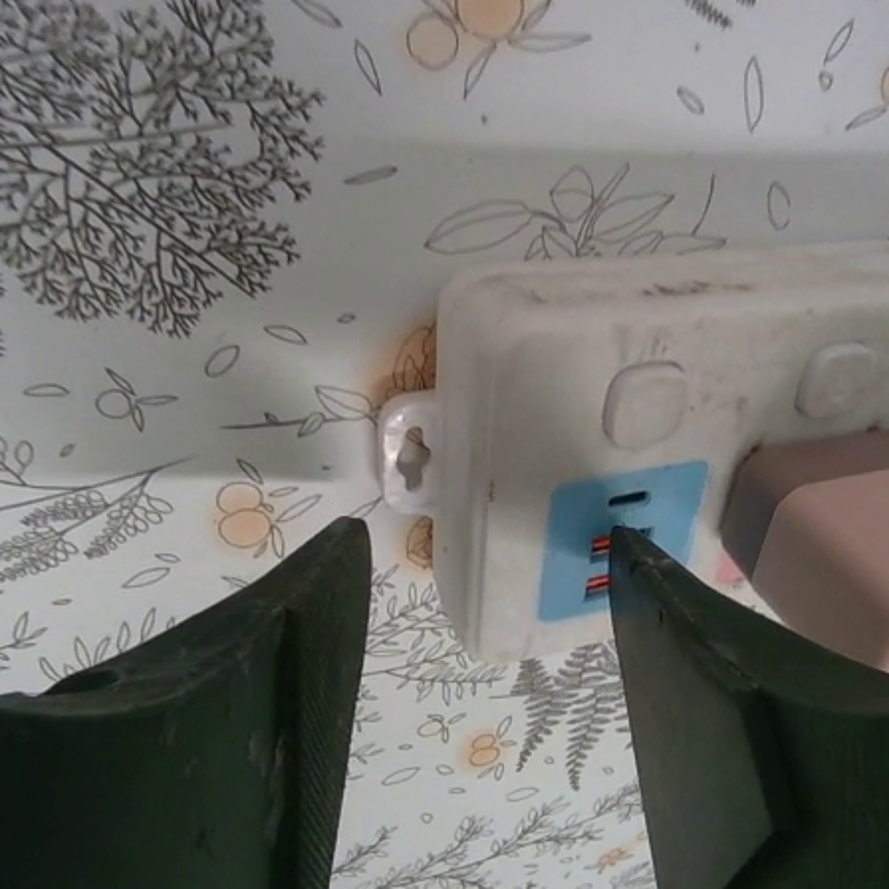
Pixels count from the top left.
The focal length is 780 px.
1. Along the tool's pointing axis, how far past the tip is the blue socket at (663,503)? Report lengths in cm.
0.7 cm
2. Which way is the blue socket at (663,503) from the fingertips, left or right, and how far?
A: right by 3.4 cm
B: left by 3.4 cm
A
